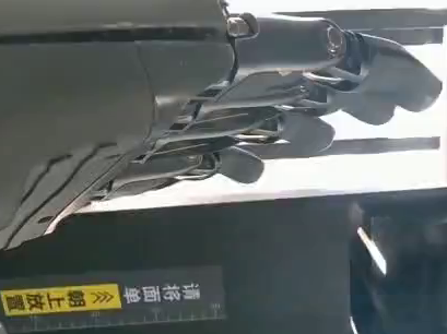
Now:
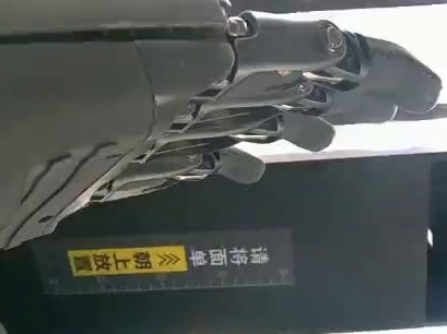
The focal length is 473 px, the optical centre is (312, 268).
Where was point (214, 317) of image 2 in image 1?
out of view
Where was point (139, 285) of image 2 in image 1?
[73, 323]
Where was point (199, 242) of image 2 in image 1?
[135, 280]
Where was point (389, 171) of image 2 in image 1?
[312, 213]
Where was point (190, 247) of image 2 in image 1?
[124, 285]
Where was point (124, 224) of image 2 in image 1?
[61, 264]
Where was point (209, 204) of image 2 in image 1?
[144, 245]
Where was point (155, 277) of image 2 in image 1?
[90, 315]
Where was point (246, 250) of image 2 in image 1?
[178, 287]
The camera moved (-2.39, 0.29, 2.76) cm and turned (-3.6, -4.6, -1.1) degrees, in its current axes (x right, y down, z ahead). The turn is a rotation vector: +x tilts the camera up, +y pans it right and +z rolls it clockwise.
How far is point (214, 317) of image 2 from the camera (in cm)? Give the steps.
In image 1: out of view, so can't triangulate
Depth by eye ≈ 35.0 cm
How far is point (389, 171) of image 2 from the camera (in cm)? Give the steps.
In image 1: (312, 213)
Lens distortion: small
With the camera's turn undone = (312, 213) rotated by (3.6, 4.6, 1.1) degrees = (352, 183)
Parallax in x = 352 − 389 = -37 px
Pixels from centre = 352 − 312 = 40 px
Depth = (focal length × move right − pixels from centre × move ahead) / parallax = (473 × (-2.39) − 40 × 2.76) / (-37) = (-1130.47 − 110.4) / (-37) = -1240.87 / (-37) = 33.5 cm
